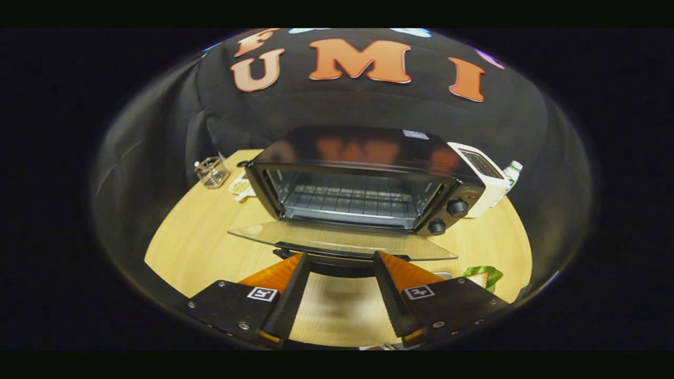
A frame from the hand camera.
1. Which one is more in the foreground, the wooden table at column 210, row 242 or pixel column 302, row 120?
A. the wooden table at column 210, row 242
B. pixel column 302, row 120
A
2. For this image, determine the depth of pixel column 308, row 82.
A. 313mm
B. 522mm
B
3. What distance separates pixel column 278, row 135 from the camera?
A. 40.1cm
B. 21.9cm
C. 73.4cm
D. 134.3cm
C
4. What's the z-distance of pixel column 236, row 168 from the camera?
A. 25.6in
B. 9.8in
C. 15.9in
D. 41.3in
A
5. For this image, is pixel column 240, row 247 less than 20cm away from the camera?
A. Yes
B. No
B
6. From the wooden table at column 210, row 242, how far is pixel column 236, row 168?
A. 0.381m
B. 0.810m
A
